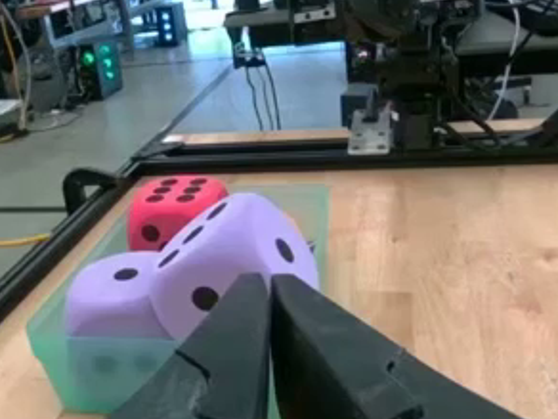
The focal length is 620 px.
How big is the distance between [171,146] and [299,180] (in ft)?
0.71

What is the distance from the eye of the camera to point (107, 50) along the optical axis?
4653mm

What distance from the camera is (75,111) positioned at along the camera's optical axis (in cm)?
439.7

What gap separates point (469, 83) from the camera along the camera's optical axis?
1135 mm

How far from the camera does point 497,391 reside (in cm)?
42.0

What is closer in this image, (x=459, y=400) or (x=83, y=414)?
(x=459, y=400)

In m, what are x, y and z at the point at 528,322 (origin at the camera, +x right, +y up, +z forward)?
(0.182, -0.083, 0.483)

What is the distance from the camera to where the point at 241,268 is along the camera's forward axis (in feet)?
1.14

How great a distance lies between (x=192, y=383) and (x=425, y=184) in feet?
2.25

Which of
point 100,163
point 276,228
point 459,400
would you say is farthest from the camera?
point 100,163

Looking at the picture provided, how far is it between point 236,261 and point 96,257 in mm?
266

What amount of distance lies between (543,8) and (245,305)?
3.874 ft

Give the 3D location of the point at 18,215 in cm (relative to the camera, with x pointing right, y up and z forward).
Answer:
(-122.0, -2.9, 277.5)

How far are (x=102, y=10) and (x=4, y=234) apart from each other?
117.86 inches

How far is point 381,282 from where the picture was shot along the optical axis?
54.7 cm

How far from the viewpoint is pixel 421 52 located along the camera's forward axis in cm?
72.3

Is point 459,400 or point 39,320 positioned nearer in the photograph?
point 459,400

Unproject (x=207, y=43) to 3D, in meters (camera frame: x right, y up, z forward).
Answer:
(-0.630, 1.444, 5.292)

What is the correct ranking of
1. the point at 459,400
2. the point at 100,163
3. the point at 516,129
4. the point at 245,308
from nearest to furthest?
the point at 459,400
the point at 245,308
the point at 516,129
the point at 100,163

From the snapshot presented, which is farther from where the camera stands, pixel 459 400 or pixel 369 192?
pixel 369 192

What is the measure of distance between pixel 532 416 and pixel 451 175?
0.39 m

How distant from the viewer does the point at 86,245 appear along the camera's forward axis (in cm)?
65.7

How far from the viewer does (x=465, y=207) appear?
66.7 centimetres
